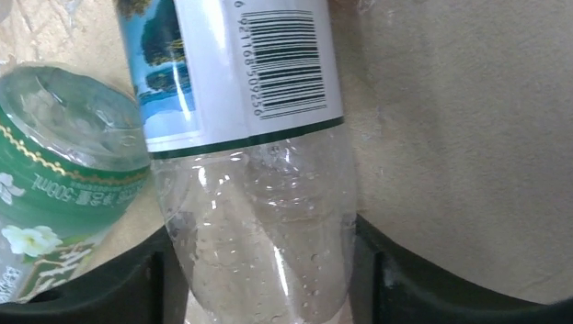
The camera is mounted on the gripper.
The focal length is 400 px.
Q1. Let me know the depth of pixel (430, 179).
A1. Approximately 142 mm.

Q2. how far away is pixel (305, 247) from the camera in this shot
A2. Approximately 105 mm.

Q3. Estimate the true distance between pixel (430, 179) and pixel (338, 22).
A3. Approximately 64 mm.

